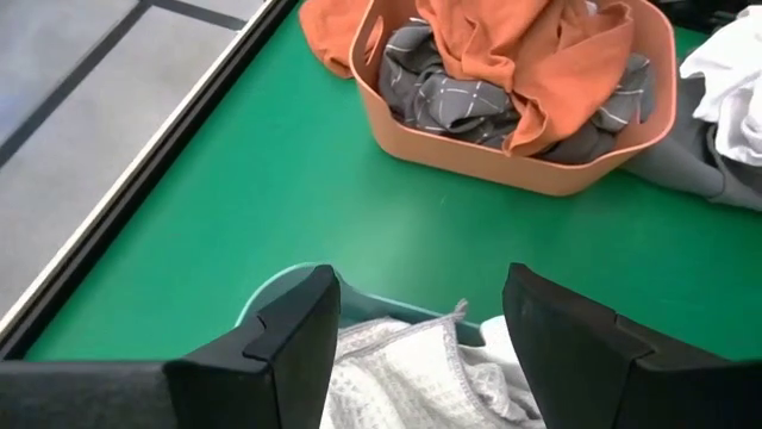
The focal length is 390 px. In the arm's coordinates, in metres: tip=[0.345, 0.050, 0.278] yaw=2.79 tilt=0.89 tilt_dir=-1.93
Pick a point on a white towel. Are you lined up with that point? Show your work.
White towel: at (417, 381)
Going straight down, the gripper lands at: (401, 377)
Error right in the picture ≈ 0.010 m
Error up in the picture ≈ -0.003 m
Picture right, in the arm's axes = (cos(yaw), sin(yaw)) = (cos(2.79), sin(2.79)) = (-0.939, 0.344)
Picture up, in the arm's axes = (-sin(yaw), cos(yaw)) = (-0.344, -0.939)
Move = error right * picture right + error up * picture up = 0.010 * (-0.939, 0.344) + (-0.003) * (-0.344, -0.939) = (-0.008, 0.006) m
Goal = tip + move = (0.345, 0.050) + (-0.008, 0.006) = (0.337, 0.056) m
Length of the move = sqrt((-0.008)^2 + 0.006^2) = 0.010 m
Lined up (within 0.02 m)? 0.010 < 0.02, so yes
